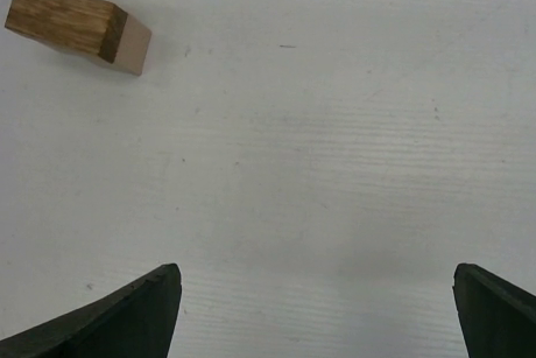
| fingertips to the larger block near (77, 26) | 194 mm |
